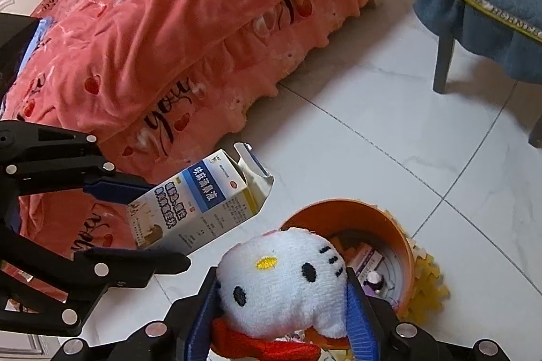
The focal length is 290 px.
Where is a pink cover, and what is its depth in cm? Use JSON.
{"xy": [208, 5], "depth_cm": 50.9}
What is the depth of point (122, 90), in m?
0.52
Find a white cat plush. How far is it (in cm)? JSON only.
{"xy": [281, 281], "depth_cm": 9.5}
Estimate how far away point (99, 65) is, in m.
0.48
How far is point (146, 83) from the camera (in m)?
0.55
